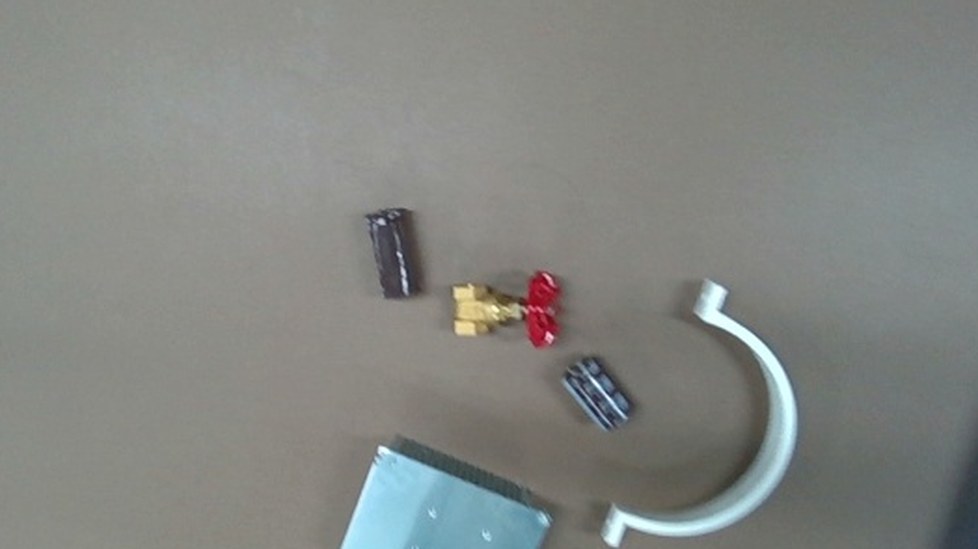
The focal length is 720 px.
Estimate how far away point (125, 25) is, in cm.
53.0
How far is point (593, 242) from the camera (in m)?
0.508
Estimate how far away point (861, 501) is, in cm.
50.9
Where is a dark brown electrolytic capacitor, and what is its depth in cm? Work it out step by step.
Position in the image: (390, 226)
Opposite edges: (387, 208), (401, 297)
Size in pixels = √((401 - 387)² + (297 - 208)²) = 90 px
Real size ≈ 6.2 cm
Distance from the camera = focal length · real size / size in pixels = 720 · 6.2 / 90 = 49.6 cm
